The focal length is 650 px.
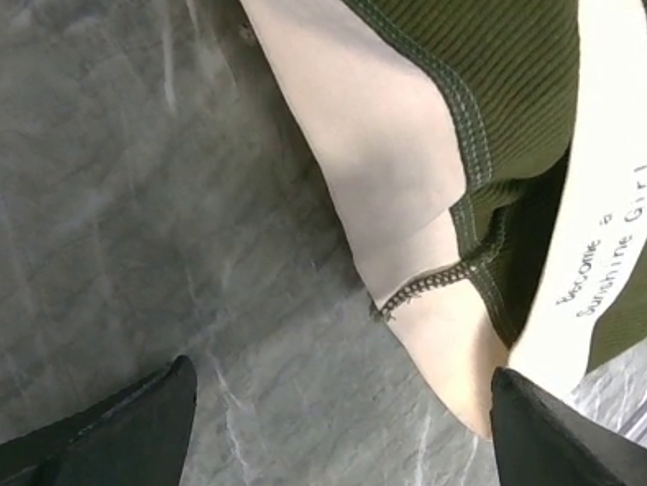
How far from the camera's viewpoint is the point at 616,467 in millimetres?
83

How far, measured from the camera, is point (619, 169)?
0.507 feet

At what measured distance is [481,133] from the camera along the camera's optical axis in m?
0.132

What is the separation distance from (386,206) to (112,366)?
6.9cm

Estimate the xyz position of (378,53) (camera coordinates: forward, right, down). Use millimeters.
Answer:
(124, 11, -36)

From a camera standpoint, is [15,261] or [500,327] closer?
[15,261]

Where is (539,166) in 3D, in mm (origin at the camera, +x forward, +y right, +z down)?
(147, 50, -17)

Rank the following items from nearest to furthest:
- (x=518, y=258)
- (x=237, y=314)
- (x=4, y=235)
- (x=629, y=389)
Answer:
(x=4, y=235) < (x=237, y=314) < (x=518, y=258) < (x=629, y=389)

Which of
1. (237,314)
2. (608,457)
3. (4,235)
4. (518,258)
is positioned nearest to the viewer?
(608,457)

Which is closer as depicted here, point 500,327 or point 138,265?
point 138,265

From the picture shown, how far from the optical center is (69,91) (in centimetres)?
12.2

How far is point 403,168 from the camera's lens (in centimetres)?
13.2

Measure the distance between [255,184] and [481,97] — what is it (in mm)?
53

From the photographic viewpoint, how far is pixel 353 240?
15.3 centimetres

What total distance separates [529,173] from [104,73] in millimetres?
92

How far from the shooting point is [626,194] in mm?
159

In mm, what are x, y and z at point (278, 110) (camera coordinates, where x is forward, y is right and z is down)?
(148, -10, -29)

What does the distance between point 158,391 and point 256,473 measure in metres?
0.063

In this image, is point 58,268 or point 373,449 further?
point 373,449

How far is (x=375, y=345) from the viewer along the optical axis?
189 mm

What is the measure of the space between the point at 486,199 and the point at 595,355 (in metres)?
0.084

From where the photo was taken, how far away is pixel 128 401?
0.379 feet
